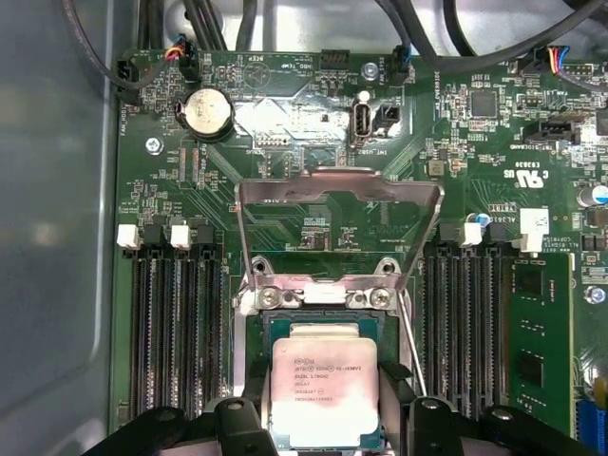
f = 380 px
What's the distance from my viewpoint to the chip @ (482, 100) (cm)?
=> 16.9 cm
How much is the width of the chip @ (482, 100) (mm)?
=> 11 mm
